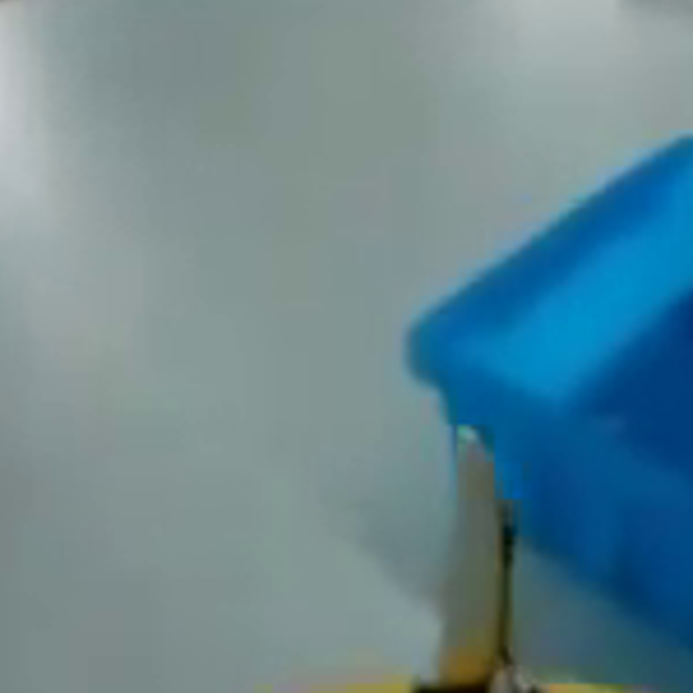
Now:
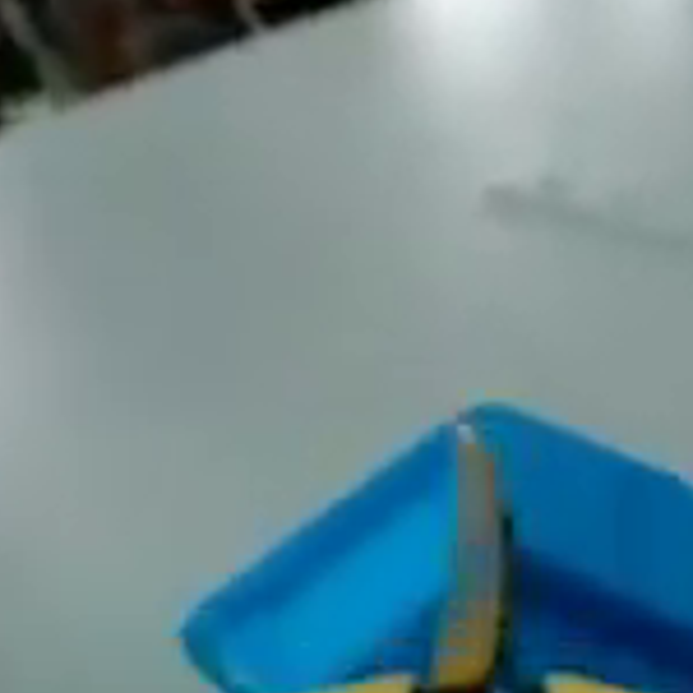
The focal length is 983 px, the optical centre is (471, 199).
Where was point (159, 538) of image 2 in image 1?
[321, 301]
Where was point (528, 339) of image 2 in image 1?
[686, 116]
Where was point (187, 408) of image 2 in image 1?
[337, 181]
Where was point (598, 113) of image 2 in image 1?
out of view
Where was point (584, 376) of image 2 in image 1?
out of view
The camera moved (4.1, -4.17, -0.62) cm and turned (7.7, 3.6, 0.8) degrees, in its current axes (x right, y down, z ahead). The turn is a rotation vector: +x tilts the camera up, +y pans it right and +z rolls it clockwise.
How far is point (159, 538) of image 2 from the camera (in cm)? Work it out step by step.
Same point in image 1: (321, 301)
Lens distortion: too large to triangulate
Depth by eye ~ 32.2 cm
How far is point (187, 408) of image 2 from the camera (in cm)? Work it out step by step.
Same point in image 1: (337, 181)
Lens distortion: too large to triangulate
Depth by eye ~ 39.4 cm
